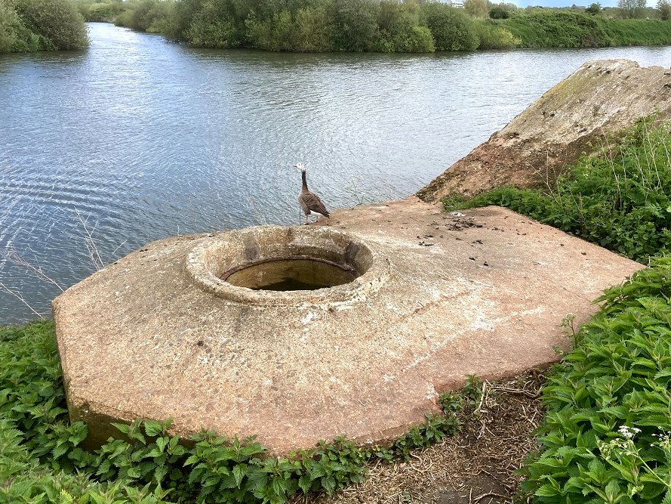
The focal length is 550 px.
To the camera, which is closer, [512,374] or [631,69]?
[512,374]

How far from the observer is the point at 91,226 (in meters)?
9.11

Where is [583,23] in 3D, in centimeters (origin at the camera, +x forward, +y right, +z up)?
(4525, 2038, 1878)

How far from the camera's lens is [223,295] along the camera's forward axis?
13.9 ft

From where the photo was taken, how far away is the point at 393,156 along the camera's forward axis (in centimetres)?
1341

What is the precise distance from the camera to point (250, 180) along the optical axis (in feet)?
38.0

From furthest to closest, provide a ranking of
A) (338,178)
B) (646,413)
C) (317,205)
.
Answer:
(338,178) > (317,205) > (646,413)

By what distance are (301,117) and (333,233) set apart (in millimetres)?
10891

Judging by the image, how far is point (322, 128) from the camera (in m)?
14.9

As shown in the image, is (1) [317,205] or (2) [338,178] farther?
(2) [338,178]

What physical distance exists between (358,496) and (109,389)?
170 cm

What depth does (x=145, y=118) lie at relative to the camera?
15366 millimetres

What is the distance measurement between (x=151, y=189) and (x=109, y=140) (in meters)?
3.50

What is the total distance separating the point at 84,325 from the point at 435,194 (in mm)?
5911

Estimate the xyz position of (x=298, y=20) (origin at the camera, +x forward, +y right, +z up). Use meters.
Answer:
(32.51, -2.19, 13.73)

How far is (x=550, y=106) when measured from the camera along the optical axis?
354 inches

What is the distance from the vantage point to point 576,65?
28.6 m

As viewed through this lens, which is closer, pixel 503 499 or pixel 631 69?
pixel 503 499

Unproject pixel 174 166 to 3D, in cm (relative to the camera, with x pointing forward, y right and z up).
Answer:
(1210, -355, 188)

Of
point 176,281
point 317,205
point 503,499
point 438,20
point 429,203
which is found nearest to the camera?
point 503,499

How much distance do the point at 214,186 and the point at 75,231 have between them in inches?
120

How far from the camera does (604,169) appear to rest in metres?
6.90

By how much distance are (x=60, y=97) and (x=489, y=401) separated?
17.6 m
